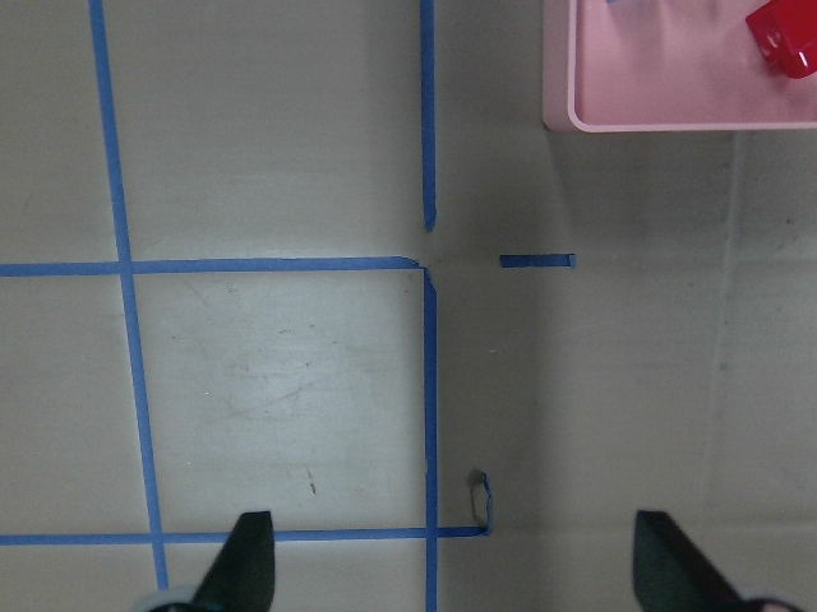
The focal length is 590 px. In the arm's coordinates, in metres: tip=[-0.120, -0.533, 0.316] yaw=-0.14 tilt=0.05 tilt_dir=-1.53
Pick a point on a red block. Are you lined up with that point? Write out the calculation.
Red block: pixel (780, 36)
Where the gripper would land: (426, 314)
Gap right in the image ≈ 0.258 m
Gap up in the image ≈ 0.202 m
Image right, in the arm's axes = (cos(yaw), sin(yaw)) = (cos(-0.14), sin(-0.14)) = (0.990, -0.140)
Image up, in the arm's axes = (-sin(yaw), cos(yaw)) = (0.140, 0.990)
Move = gap right × image right + gap up × image up = 0.258 × (0.990, -0.140) + 0.202 × (0.140, 0.990) = (0.284, 0.164) m
Target = tip + move = (-0.120, -0.533) + (0.284, 0.164) = (0.164, -0.369) m
Length of the move = √(0.284² + 0.164²) = 0.328 m
Lined up (within 0.02 m)? 0.328 ≥ 0.02, so no
